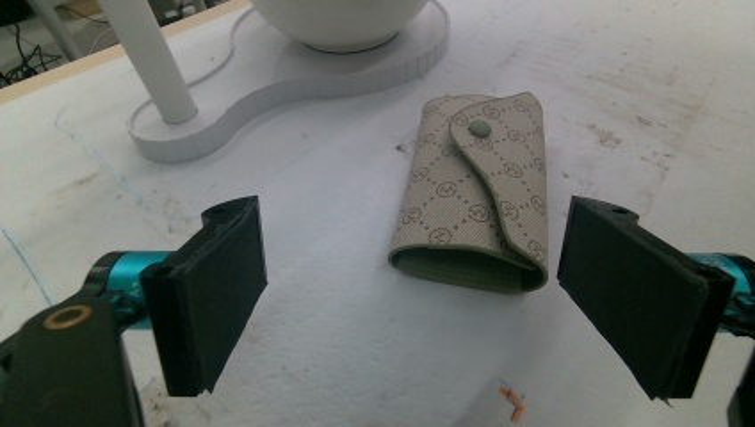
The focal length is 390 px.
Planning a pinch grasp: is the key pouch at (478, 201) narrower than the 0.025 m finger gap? No.
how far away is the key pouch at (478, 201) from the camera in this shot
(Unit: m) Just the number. 0.155
